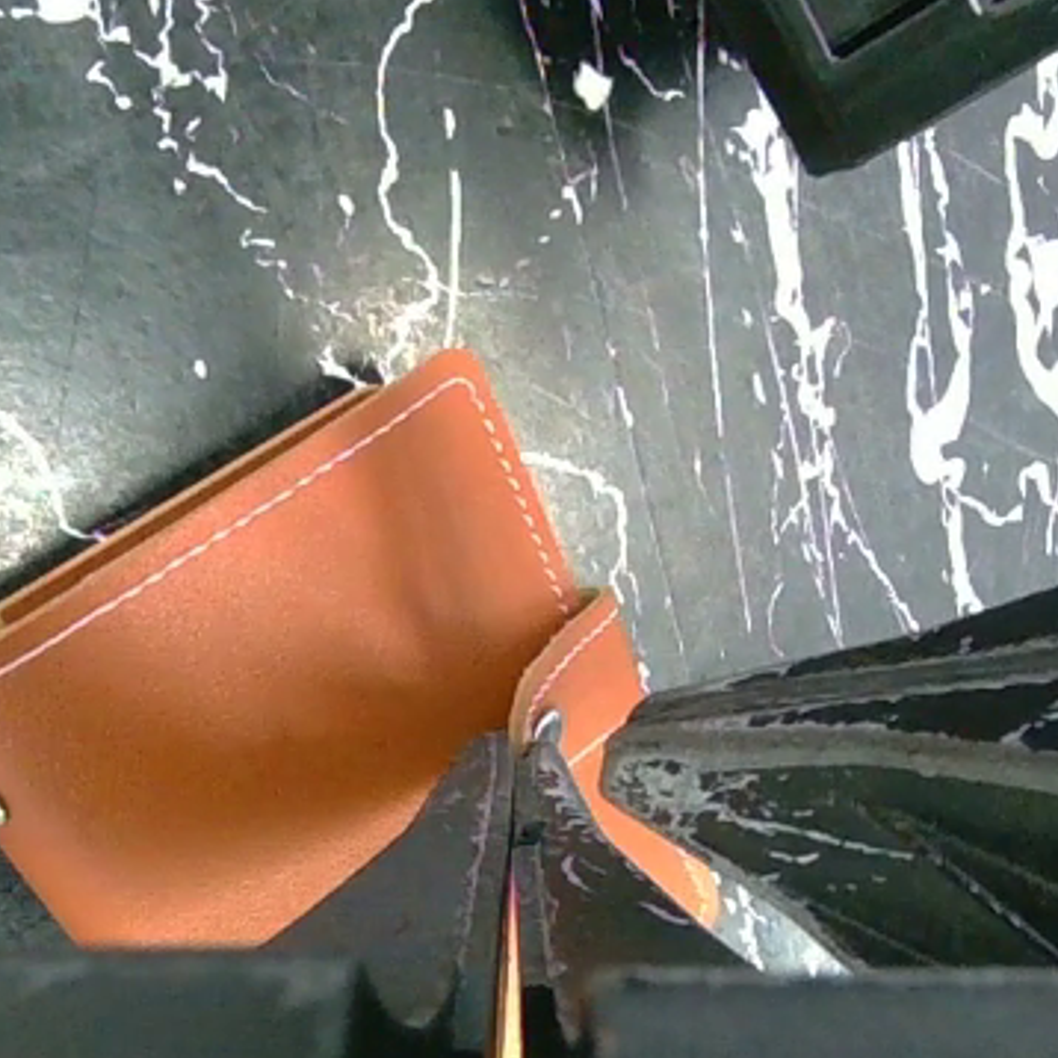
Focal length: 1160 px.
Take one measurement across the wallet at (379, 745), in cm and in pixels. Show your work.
Real size ≈ 8.3 cm
Opposite edges: (66, 928), (620, 606)
Size in pixels = √((620 - 66)² + (928 - 606)²) = 641 px
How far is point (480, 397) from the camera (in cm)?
14.9
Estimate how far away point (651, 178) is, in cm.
18.0
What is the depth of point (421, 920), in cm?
8.7
